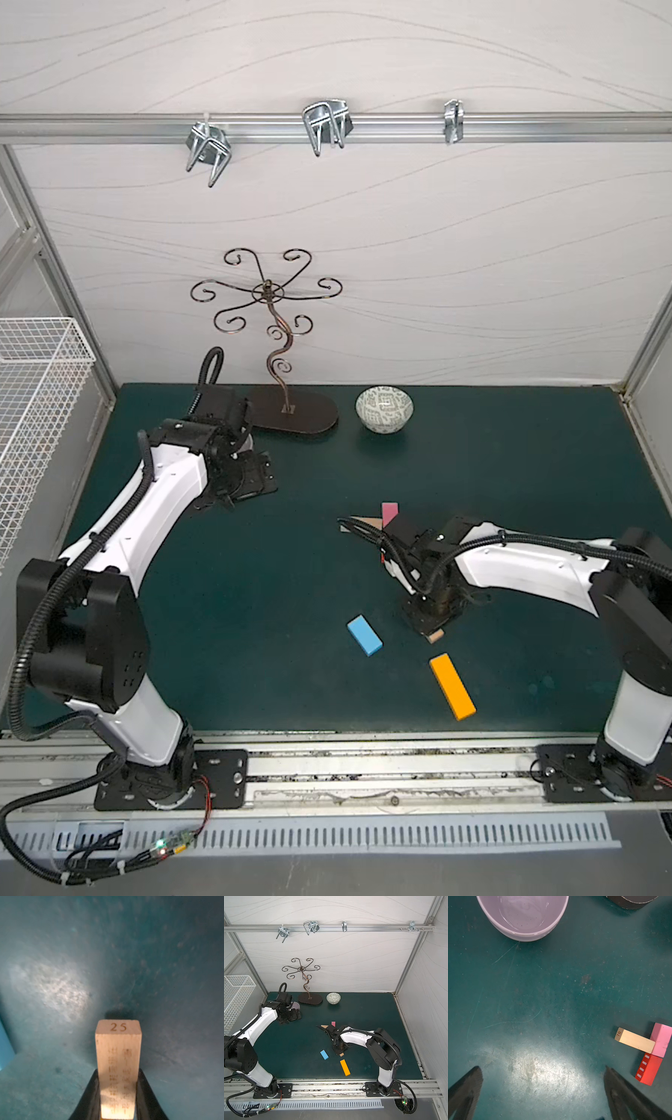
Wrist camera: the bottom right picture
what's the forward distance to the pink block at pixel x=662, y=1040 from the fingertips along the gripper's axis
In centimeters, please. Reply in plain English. Depth-wise, along the approach, the pink block at pixel x=662, y=1040 lies in front of the fingers by 12.6 cm.
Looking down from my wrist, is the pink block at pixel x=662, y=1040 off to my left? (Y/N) N.
